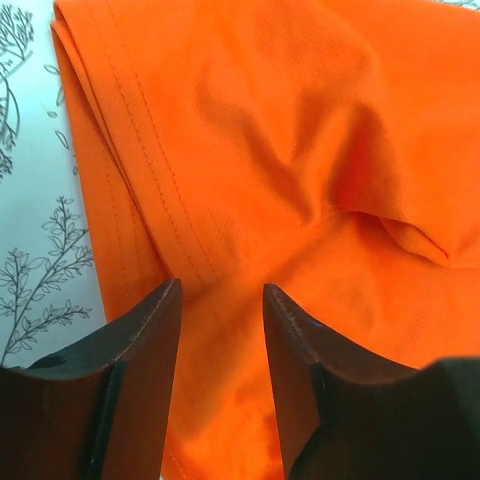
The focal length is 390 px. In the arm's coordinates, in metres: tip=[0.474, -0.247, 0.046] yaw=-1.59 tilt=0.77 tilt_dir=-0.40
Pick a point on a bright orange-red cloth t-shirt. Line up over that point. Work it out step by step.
Bright orange-red cloth t-shirt: at (346, 152)
Going straight down, the gripper lands at: (209, 281)
Offset right in the image ≈ 0.050 m
Offset up in the image ≈ 0.052 m
Image right, in the arm's axes = (cos(yaw), sin(yaw)) = (cos(-1.59), sin(-1.59)) = (-0.019, -1.000)
Image up, in the arm's axes = (-sin(yaw), cos(yaw)) = (1.000, -0.019)
Move = offset right × image right + offset up × image up = 0.050 × (-0.019, -1.000) + 0.052 × (1.000, -0.019) = (0.051, -0.051) m
New position = tip + move = (0.474, -0.247) + (0.051, -0.051) = (0.525, -0.298) m
Distance to move = √(0.051² + (-0.051)²) = 0.072 m
Lined up to begin with (within 0.02 m)? 0.072 ≥ 0.02, so no
